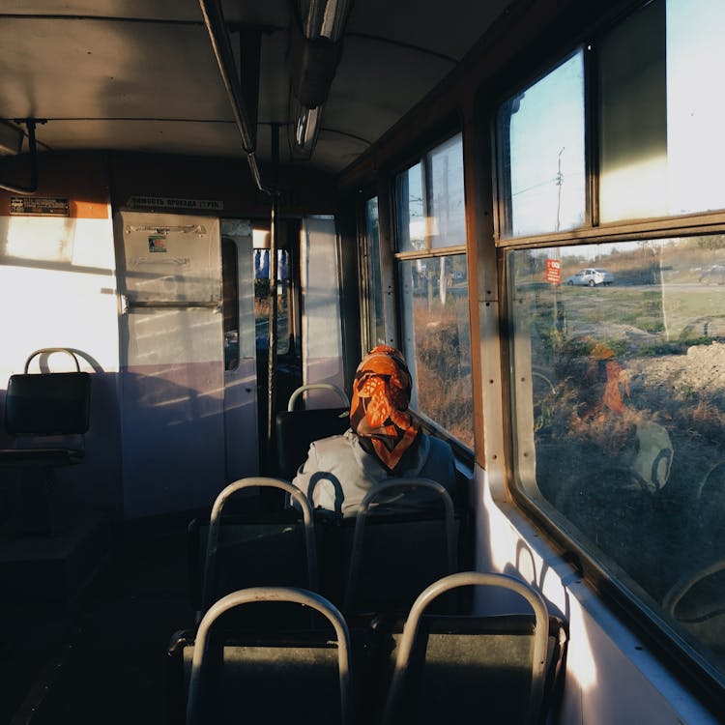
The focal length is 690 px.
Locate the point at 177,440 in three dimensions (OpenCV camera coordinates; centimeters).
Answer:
(-140, 59, 522)

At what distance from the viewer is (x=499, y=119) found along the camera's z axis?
2555 mm

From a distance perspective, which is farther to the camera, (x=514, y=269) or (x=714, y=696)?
(x=514, y=269)

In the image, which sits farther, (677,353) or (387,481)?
(387,481)

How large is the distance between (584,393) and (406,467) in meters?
0.90

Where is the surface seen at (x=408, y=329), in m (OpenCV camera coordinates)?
(0.29, -0.21, 4.34)

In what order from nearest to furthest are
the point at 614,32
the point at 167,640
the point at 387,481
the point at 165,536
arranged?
the point at 614,32 → the point at 387,481 → the point at 167,640 → the point at 165,536

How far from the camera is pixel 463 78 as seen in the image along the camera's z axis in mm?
2713

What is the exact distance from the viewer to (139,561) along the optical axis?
15.4ft

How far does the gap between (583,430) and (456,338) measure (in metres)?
1.24

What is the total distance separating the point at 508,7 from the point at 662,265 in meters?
1.09

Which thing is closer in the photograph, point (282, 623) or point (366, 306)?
point (282, 623)

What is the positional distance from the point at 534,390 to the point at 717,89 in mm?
1294

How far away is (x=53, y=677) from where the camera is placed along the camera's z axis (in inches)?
127

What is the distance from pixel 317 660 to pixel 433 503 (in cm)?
134

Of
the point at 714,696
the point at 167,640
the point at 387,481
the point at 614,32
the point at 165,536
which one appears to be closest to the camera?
the point at 714,696

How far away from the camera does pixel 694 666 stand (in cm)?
148

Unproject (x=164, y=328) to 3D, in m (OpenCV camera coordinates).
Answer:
(-1.47, -0.26, 5.14)

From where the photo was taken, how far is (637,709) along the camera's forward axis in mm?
1529

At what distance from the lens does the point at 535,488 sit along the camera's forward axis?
2.56m

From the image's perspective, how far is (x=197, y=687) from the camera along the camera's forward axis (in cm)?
142

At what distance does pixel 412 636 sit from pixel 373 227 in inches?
156

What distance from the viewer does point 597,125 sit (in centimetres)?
185
